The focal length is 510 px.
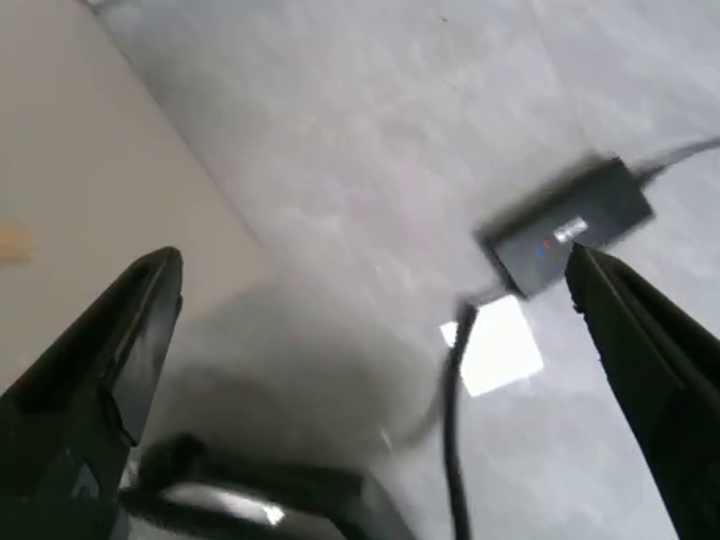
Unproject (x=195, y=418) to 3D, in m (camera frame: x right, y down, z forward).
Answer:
(-0.243, 0.219, 0.744)

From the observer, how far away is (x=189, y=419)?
744 millimetres

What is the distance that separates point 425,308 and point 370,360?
10.7 cm

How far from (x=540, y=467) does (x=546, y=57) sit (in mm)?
576

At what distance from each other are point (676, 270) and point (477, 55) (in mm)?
401

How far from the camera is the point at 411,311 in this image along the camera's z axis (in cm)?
71.2

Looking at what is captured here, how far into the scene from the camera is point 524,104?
69.3cm

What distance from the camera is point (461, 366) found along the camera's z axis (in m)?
0.728

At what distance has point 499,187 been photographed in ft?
2.301

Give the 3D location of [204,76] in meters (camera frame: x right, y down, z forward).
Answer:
(-0.210, -0.262, 0.681)

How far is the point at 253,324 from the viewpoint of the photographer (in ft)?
2.357

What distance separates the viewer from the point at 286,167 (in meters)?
0.700

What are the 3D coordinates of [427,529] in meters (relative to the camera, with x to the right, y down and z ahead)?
(0.102, 0.397, 0.780)

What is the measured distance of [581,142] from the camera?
0.697 meters

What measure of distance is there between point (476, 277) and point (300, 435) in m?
0.343

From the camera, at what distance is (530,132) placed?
699 millimetres

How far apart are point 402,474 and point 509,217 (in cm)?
40.4

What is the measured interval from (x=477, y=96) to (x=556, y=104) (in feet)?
0.344
